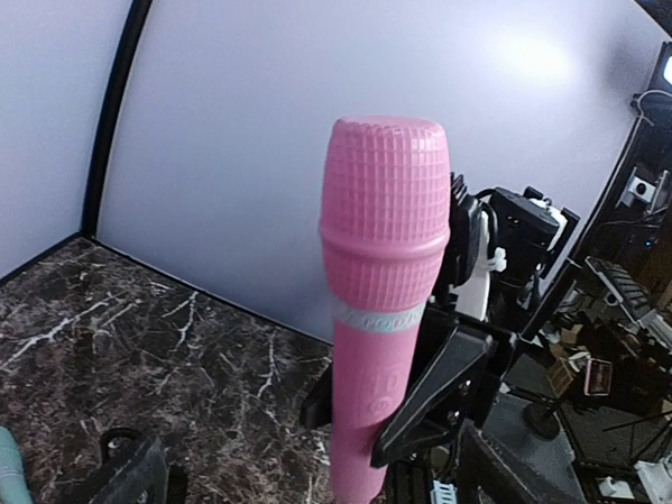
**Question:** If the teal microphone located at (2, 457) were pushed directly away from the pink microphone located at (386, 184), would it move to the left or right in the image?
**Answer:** left

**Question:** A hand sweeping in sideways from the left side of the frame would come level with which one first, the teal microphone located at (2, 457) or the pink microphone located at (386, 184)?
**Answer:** the teal microphone

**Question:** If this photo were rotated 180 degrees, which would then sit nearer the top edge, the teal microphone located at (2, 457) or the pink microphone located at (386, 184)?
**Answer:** the teal microphone

